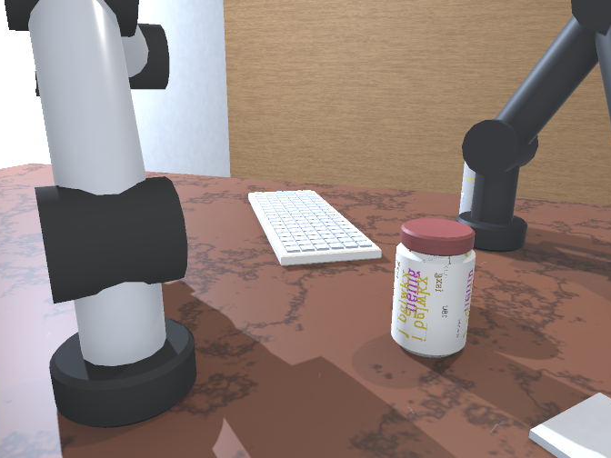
- Is it the case that the spot at (167, 262) lies farther from the camera than the keyboard @ (309, 229)?
Options: Yes | No
- No
- need distance the jar @ (433, 286) to the spot at (167, 262)
Options: 32 centimeters | 20 centimeters
- 20 centimeters
- is the spot at (70, 372) more distant from the lens than the jar @ (433, 286)
Options: Yes | No
- No
- Depth to the spot at (71, 7), please.
Options: 58 centimeters | 15 centimeters | 30 centimeters
- 30 centimeters
- How far away does the spot at (416, 319) sit from the point where this was shot?
Options: 37 centimeters | 19 centimeters
- 37 centimeters
- Estimate how far from the lens the spot at (441, 297) is.
Options: 21 centimeters | 12 centimeters | 36 centimeters
- 36 centimeters
- How long would a straight line from the spot at (70, 372) to the keyboard @ (309, 229) be?
Options: 79 centimeters | 41 centimeters
- 41 centimeters
- Need depth of the spot at (545, 112) from the camera.
Options: 171 centimeters | 99 centimeters | 57 centimeters | 295 centimeters
- 57 centimeters
